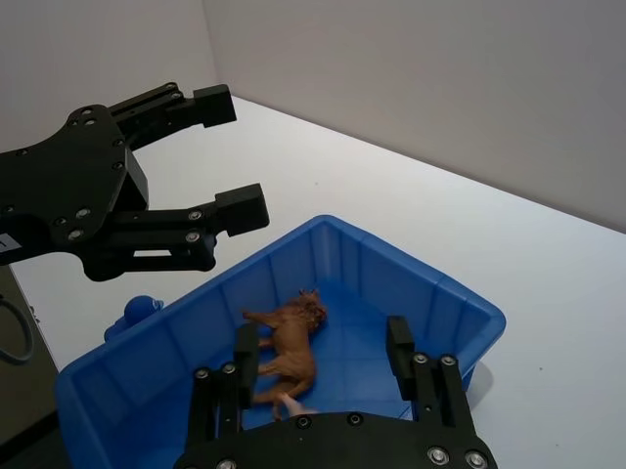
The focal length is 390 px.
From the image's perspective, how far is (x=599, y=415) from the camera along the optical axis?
10.53 inches

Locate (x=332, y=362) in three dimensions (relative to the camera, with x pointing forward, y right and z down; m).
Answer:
(0.312, 0.017, 0.104)

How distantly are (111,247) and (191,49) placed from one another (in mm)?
769

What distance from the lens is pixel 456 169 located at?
1.756 ft

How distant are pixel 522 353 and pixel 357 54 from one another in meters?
0.452

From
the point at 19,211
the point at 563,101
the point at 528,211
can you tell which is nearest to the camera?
the point at 19,211

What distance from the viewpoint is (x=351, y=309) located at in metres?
0.353

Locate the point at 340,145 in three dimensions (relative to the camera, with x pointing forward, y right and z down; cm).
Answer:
(61.8, 4.8, -14.4)

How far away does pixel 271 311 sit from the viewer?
34.9 cm

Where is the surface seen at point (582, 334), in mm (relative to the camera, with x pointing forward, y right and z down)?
(319, 227, 84)

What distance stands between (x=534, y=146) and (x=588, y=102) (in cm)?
6.9

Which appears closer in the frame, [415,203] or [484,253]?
[484,253]

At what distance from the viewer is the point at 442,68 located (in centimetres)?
48.0

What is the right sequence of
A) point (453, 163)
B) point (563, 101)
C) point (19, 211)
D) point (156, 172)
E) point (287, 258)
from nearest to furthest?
point (19, 211), point (287, 258), point (563, 101), point (453, 163), point (156, 172)

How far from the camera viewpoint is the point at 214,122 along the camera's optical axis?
0.206 meters

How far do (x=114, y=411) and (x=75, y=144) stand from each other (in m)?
0.202

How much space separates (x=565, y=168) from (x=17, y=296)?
0.619m

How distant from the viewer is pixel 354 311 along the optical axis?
350mm

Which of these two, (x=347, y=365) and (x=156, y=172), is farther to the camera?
(x=156, y=172)

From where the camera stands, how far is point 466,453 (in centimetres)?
10.1

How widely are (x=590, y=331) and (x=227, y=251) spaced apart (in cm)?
35.8

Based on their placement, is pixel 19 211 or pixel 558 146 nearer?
pixel 19 211

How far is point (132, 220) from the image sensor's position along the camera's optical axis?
14.9 centimetres
